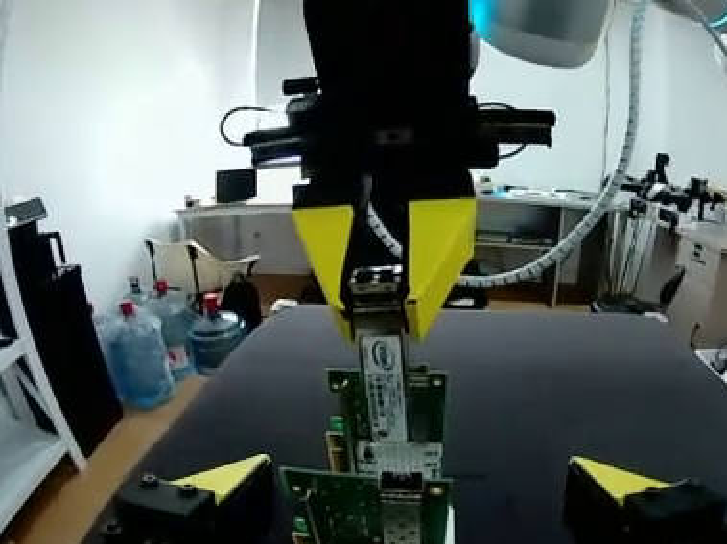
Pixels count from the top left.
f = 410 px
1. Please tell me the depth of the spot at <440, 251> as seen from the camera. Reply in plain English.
Seen from the camera, the spot at <440, 251> lies at a depth of 14.8 cm.
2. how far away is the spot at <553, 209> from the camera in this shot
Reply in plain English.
The depth of the spot at <553, 209> is 256.4 cm.
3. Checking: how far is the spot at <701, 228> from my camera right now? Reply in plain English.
In camera coordinates, the spot at <701, 228> has a depth of 155.8 cm.
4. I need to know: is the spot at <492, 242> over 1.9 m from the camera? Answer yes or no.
Yes.
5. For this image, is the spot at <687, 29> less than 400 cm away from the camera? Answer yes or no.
Yes.
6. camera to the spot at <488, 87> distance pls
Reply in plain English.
The estimated depth of the spot at <488, 87> from the camera is 260.0 cm.
